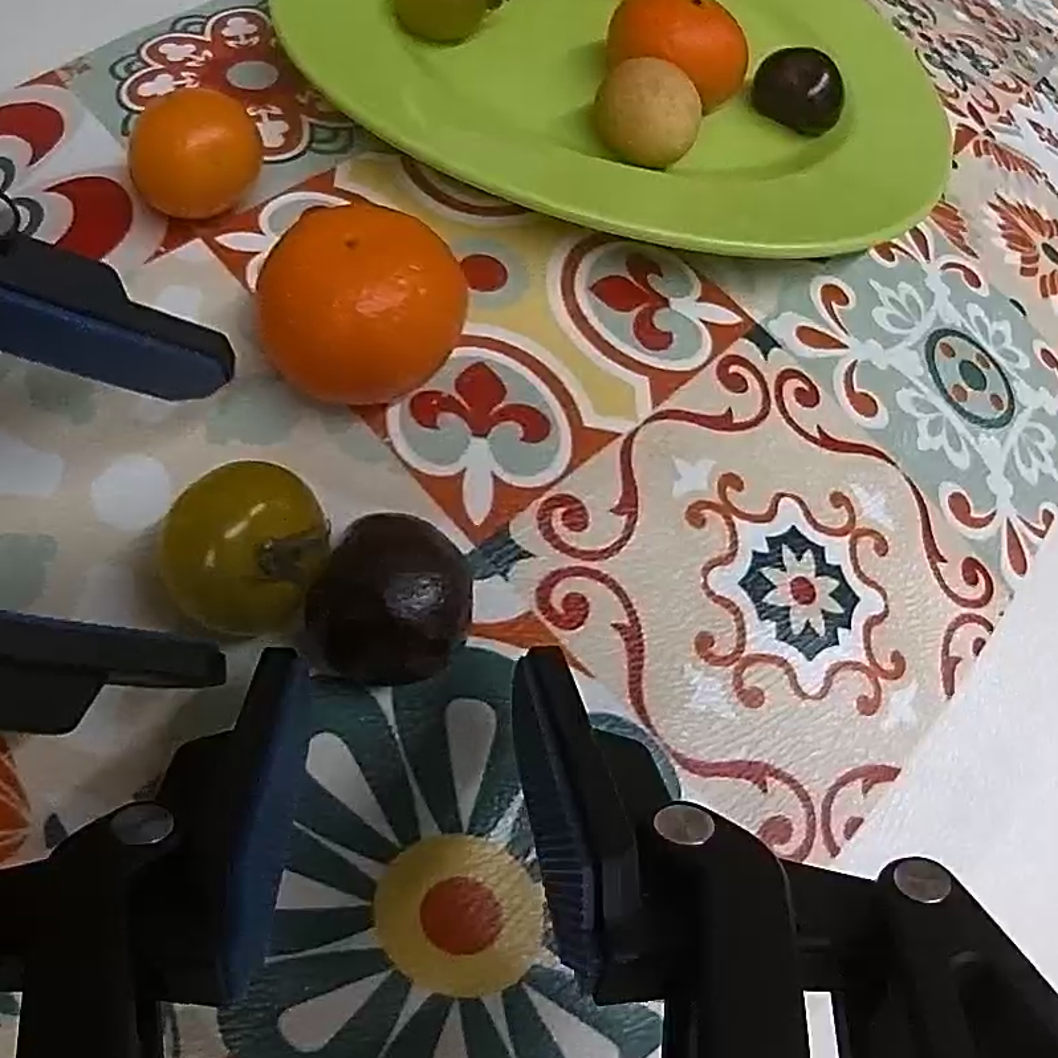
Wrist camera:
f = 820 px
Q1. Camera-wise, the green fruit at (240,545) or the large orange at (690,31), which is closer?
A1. green fruit

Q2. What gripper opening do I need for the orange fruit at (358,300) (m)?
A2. 0.039

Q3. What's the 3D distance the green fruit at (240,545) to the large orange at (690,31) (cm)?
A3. 17.7

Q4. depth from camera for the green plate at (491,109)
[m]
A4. 0.207

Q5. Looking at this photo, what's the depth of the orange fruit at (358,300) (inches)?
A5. 5.6

